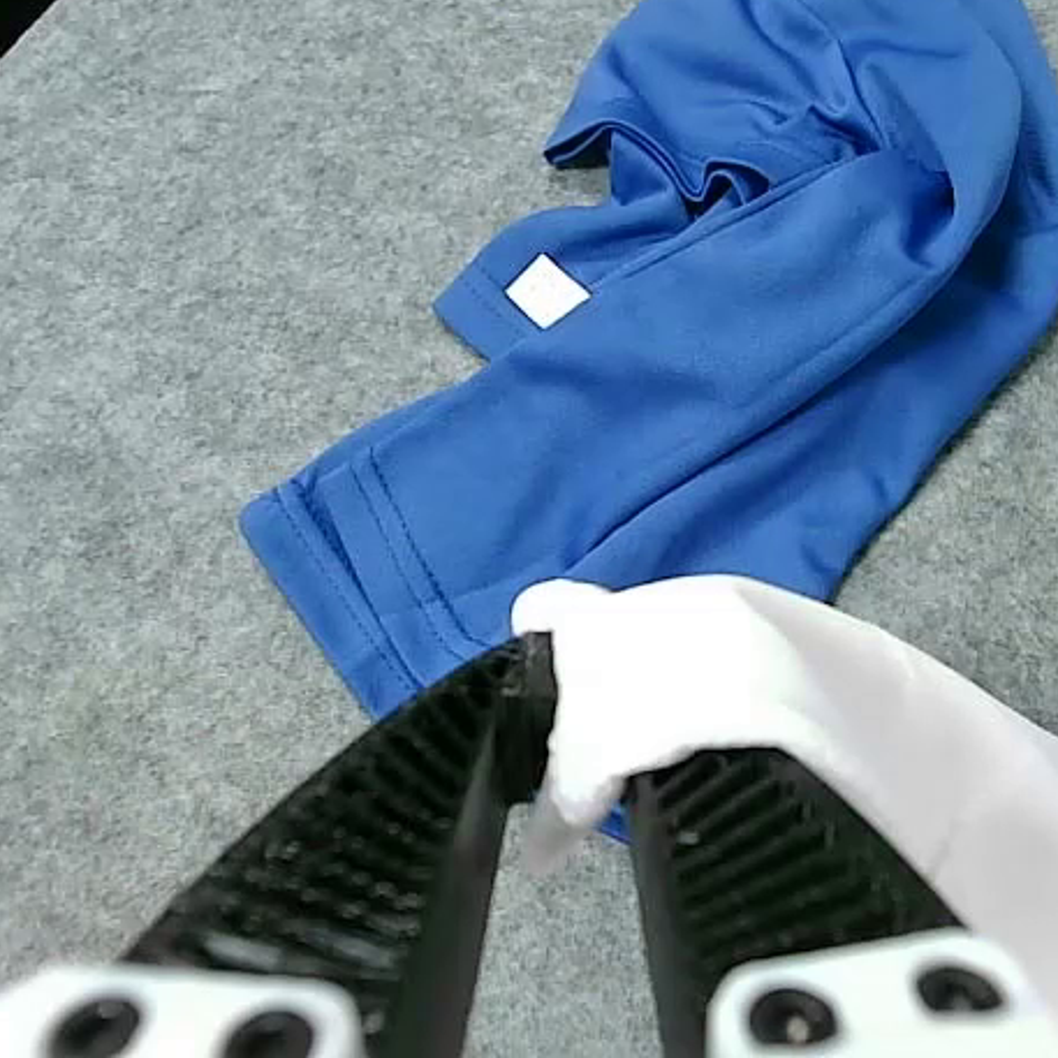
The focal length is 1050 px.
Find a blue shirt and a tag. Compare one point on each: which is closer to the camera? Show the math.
Blue shirt: at (825, 318), depth ~ 26.0 cm
Tag: at (545, 292), depth ~ 30.2 cm
Comparison: 26.0 < 30.2
Closer to the camera: blue shirt
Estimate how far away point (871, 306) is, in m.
0.260
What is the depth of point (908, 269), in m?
0.262
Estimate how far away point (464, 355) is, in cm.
31.0
